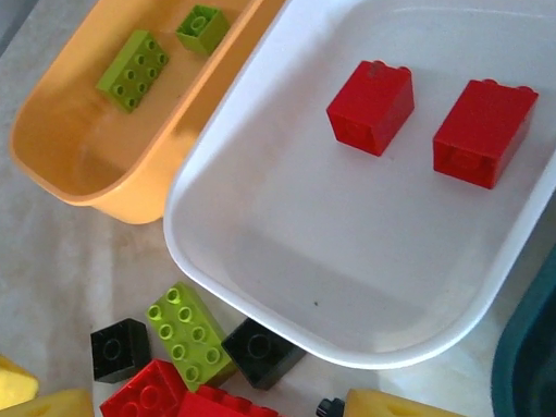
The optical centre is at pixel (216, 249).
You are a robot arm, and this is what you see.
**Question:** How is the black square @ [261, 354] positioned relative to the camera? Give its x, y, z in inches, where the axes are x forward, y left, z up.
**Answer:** (9.0, -0.9, -2.2)

